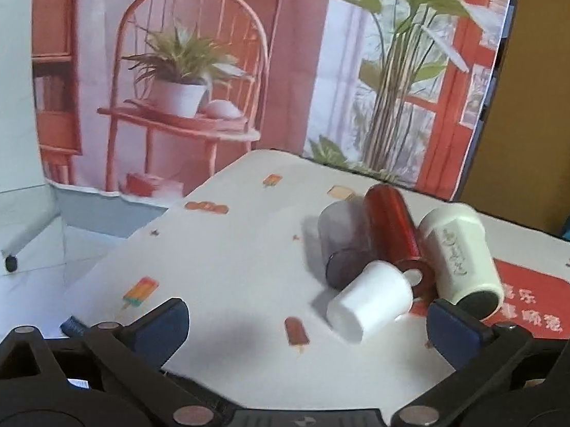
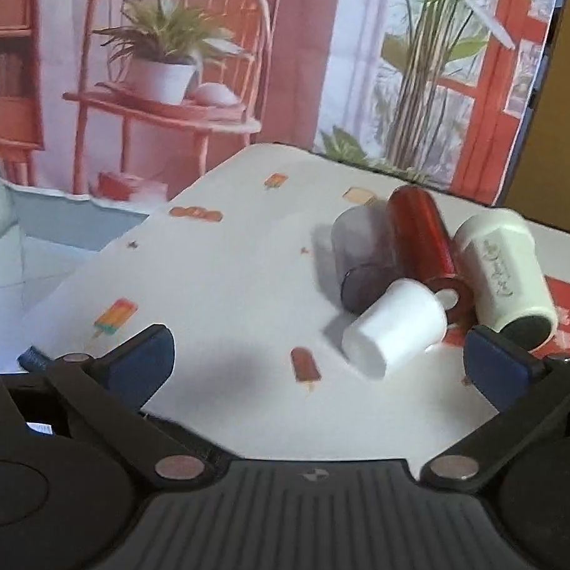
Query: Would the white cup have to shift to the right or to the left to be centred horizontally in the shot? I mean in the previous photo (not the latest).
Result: Left.
